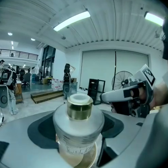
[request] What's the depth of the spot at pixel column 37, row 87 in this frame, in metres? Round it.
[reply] 2.3 metres.
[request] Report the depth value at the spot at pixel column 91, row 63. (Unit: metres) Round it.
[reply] 2.7 metres.
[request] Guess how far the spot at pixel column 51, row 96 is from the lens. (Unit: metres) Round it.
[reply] 2.0 metres.
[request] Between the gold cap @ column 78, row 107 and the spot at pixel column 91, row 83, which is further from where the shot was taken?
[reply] The spot at pixel column 91, row 83.
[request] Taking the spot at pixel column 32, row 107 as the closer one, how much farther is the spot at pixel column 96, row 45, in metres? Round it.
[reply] 1.1 metres.
